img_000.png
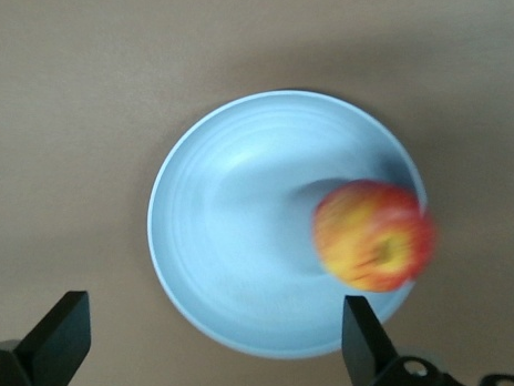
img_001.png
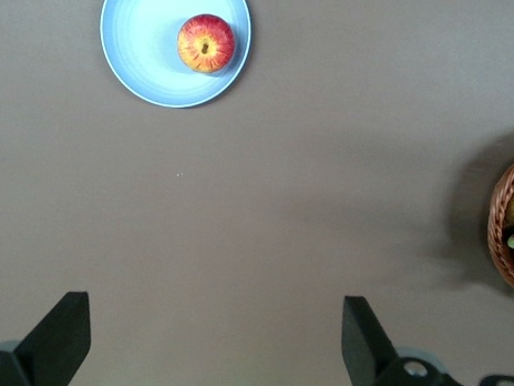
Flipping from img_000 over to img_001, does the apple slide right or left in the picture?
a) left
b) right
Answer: a)
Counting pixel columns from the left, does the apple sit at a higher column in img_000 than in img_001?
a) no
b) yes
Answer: b)
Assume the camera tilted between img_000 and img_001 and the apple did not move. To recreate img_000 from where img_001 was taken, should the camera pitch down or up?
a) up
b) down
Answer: a)
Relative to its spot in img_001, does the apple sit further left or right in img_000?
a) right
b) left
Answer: a)
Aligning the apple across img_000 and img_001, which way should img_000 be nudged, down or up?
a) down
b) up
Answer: b)
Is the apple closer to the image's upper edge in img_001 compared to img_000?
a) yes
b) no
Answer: a)
